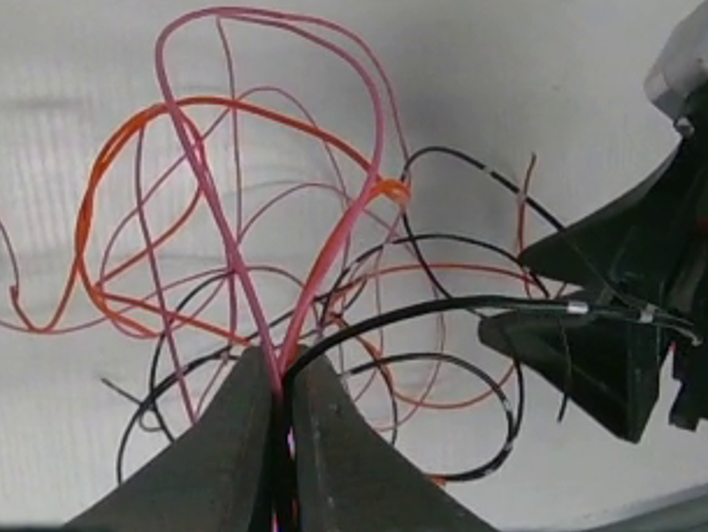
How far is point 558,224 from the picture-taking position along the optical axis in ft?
1.49

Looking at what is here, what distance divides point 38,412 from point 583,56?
30.3 centimetres

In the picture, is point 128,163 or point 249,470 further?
point 128,163

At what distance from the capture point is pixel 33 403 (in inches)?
13.25

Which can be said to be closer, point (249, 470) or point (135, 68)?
point (249, 470)

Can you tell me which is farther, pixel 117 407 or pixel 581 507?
pixel 581 507

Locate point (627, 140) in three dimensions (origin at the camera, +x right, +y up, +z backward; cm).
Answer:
(13.9, 6.4, -47.3)

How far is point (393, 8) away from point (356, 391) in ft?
0.55

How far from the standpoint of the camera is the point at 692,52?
0.868ft

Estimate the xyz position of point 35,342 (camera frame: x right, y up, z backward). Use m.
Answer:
(-0.120, -0.029, -0.335)

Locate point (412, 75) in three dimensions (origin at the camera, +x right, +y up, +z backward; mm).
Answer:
(25, 84, -404)

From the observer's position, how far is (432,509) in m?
0.08

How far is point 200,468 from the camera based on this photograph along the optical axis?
3.62 inches

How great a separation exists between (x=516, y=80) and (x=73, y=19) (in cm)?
20.8

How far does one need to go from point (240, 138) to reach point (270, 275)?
0.06 metres

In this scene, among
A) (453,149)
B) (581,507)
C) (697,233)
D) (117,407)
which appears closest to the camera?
(697,233)

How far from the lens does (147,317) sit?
0.35 metres

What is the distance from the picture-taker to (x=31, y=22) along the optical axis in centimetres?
32.1

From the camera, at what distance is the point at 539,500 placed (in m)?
0.47

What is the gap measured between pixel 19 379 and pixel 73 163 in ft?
0.27

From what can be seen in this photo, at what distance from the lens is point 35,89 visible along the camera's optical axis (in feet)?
1.06

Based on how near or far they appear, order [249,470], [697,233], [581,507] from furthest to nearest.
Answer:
[581,507]
[697,233]
[249,470]

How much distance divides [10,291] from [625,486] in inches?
13.44
